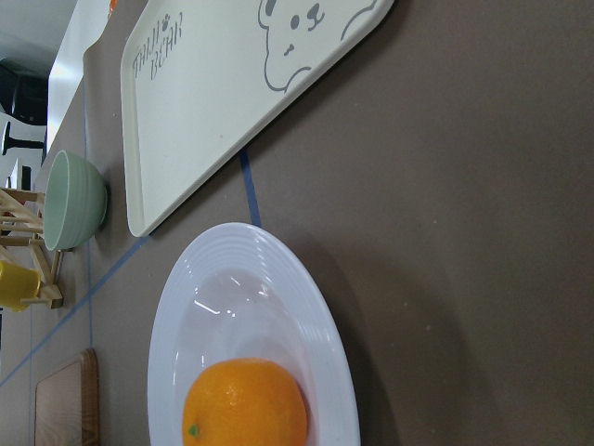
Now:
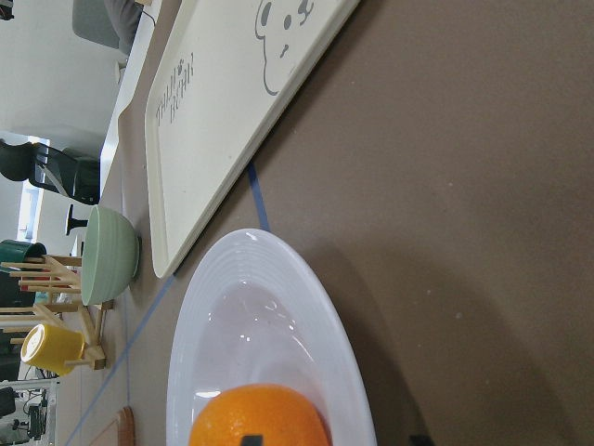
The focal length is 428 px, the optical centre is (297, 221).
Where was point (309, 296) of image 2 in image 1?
[307, 299]
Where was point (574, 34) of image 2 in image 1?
[552, 129]
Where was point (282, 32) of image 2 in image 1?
[288, 31]
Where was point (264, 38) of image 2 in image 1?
[267, 29]
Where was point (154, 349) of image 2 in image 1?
[123, 300]
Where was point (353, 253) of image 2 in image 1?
[341, 257]
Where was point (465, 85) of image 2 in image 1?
[458, 141]
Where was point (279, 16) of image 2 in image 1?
[286, 12]
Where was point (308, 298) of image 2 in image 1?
[306, 301]
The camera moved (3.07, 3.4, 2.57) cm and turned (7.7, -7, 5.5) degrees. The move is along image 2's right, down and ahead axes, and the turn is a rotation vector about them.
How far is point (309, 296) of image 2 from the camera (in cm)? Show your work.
Same point in image 1: (307, 299)
Lens distortion: small
Without the rotation = (307, 299) rotated by (-7.7, 7, -5.5) degrees = (372, 358)
Parallax in x = 372 − 309 = 63 px
Pixels from centre = 372 − 297 = 75 px
Depth = (focal length × move right − pixels from centre × move ahead) ÷ parallax = (428 × 3.07 − 75 × 2.57) ÷ 63 = (1313.96 − 192.75) ÷ 63 = 1121.21 ÷ 63 = 17.8 cm
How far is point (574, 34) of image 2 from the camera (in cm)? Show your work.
Same point in image 1: (552, 129)
Lens distortion: small
Without the rotation = (552, 129) rotated by (-7.7, 7, -5.5) degrees = (613, 155)
Parallax in y = 155 − 34 = 121 px
Pixels from centre = 155 − 221 = -66 px
Depth = (focal length × move down − pixels from centre × move ahead) ÷ parallax = (428 × 3.4 − (-66) × 2.57) ÷ 121 = (1455.2 − (-169.62)) ÷ 121 = 1624.82 ÷ 121 = 13.4 cm
